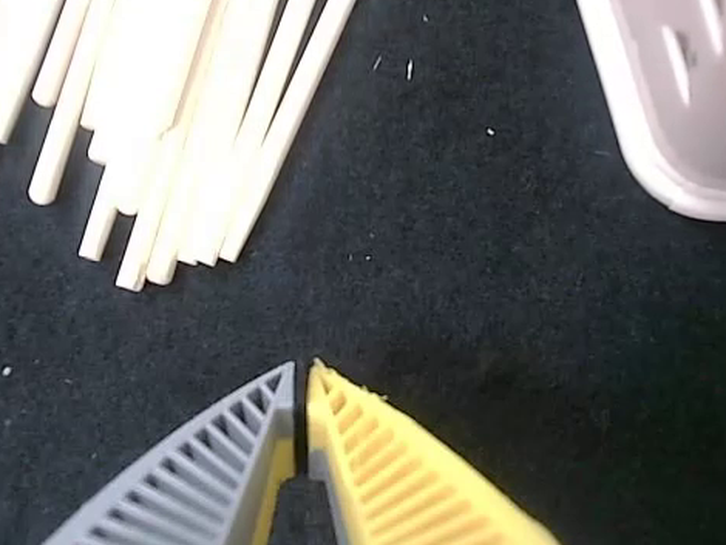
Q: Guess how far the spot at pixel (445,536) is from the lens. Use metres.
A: 0.090
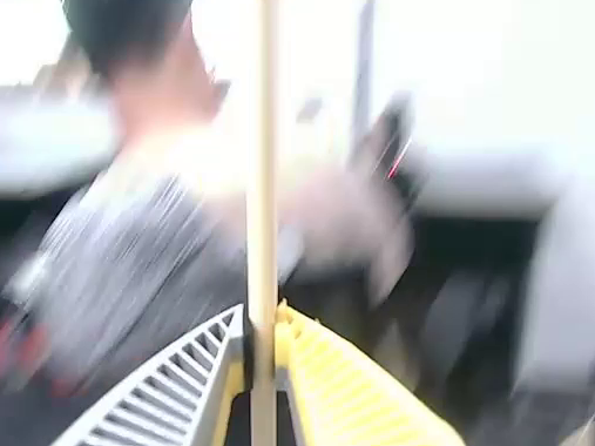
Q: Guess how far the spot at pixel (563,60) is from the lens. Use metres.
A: 1.447
